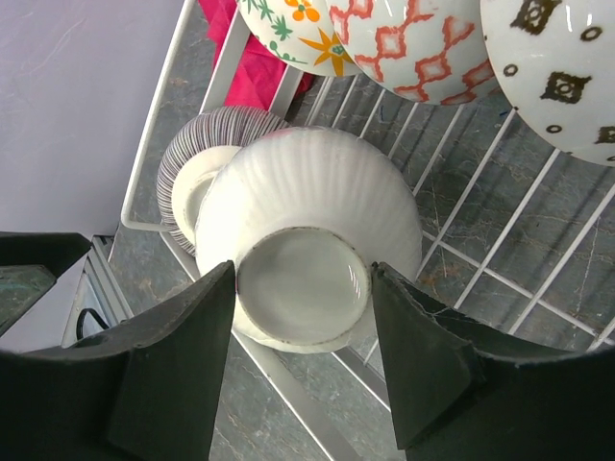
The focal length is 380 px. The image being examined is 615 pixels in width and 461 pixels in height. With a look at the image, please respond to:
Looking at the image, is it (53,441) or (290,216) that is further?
(290,216)

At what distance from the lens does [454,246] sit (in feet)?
0.776

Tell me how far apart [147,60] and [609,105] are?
60.5 cm

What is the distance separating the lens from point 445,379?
7.1cm

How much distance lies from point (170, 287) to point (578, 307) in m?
0.424

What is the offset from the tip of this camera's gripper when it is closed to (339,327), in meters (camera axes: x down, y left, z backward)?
(0.022, -0.015, -0.003)

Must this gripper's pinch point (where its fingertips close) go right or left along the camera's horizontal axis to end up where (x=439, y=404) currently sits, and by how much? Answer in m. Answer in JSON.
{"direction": "right", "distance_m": 0.028}

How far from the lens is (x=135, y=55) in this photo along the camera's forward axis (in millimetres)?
550

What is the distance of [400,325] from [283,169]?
0.082 m

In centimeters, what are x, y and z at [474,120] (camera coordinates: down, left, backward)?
(-7.0, -10.5, -23.4)

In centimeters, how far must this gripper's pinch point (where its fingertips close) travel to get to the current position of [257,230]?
2.5

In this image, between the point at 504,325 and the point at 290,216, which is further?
the point at 504,325

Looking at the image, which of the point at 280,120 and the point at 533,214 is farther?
the point at 280,120

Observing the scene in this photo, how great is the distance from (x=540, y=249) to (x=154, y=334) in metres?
0.204

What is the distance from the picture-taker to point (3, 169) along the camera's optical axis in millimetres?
525

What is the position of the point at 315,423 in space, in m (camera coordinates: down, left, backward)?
(0.085, -0.004, -0.166)

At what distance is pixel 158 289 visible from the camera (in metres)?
0.499

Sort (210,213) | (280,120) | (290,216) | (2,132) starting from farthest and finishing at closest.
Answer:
(2,132)
(280,120)
(210,213)
(290,216)

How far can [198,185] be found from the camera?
0.211 meters

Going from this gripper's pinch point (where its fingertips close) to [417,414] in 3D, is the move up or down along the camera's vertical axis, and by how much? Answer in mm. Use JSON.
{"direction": "down", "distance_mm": 27}

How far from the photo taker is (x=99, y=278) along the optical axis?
2.059 feet

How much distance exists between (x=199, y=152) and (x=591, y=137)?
182 millimetres

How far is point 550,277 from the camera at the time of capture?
0.655 feet

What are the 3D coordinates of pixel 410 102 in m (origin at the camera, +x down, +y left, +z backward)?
(-0.092, -0.074, -0.266)

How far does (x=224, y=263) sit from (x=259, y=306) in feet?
0.079

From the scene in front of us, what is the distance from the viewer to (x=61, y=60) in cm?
50.2

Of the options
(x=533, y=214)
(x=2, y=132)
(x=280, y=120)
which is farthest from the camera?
(x=2, y=132)
